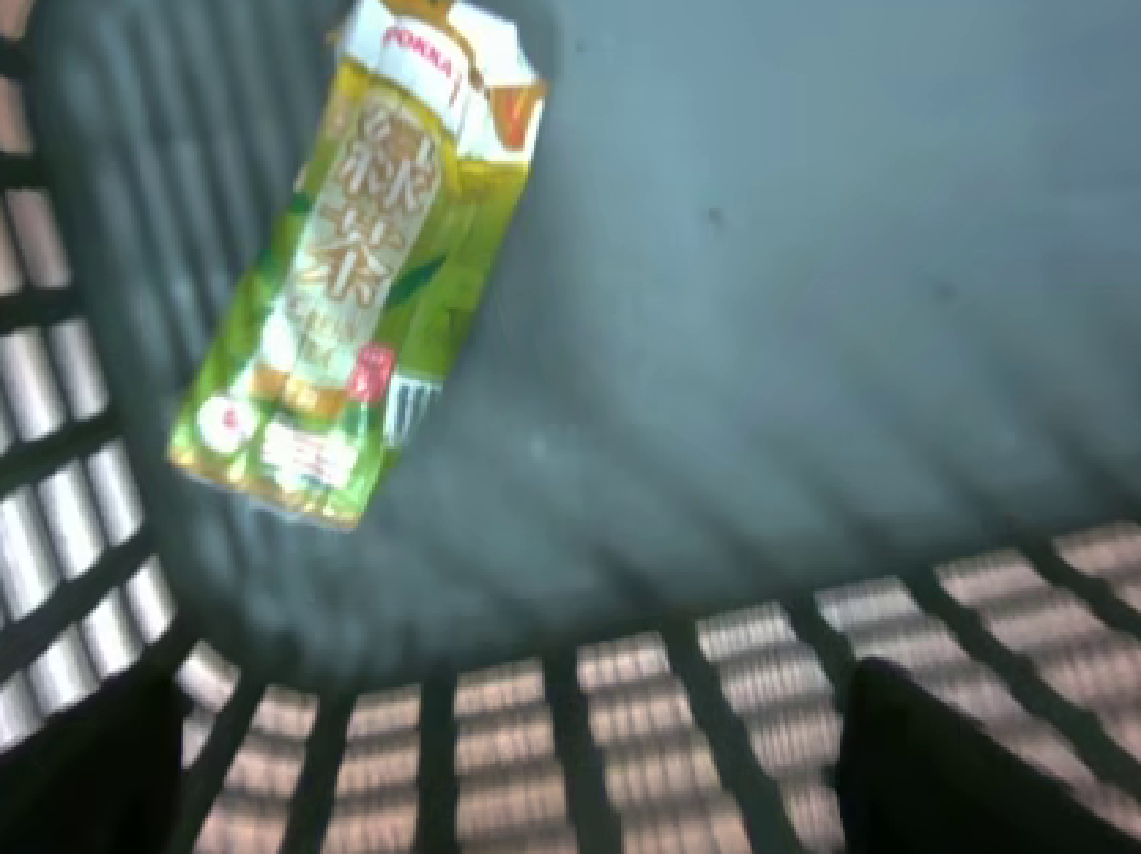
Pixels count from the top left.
If you counted objects on each side of the photo's vertical midline, which side's count, right or left, would leave out the green packet at pixel 329,362? Return JSON. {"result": "right"}
In an unaltered print of this photo, which half, right or left, should you tell a friend to check for the green packet at pixel 329,362? Return JSON. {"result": "left"}
